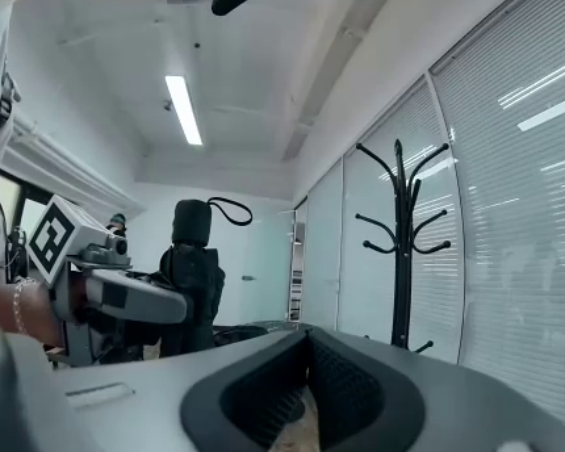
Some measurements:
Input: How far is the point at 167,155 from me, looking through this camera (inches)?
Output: 153.2 in
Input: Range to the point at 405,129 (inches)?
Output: 46.6 in
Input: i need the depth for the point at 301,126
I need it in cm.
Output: 316.7 cm
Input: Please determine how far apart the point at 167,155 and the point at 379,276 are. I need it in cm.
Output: 445.0 cm
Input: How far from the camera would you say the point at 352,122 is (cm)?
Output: 194.0 cm
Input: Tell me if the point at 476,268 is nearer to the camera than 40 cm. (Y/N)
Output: N
